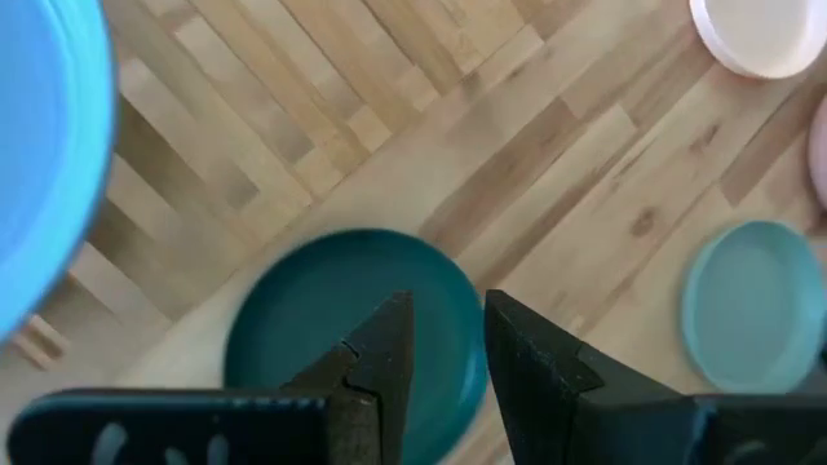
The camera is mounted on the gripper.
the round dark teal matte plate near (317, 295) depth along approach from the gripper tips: 186 mm
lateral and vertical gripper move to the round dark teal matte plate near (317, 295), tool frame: 86 mm left, then 95 mm down
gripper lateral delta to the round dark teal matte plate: 86 mm left
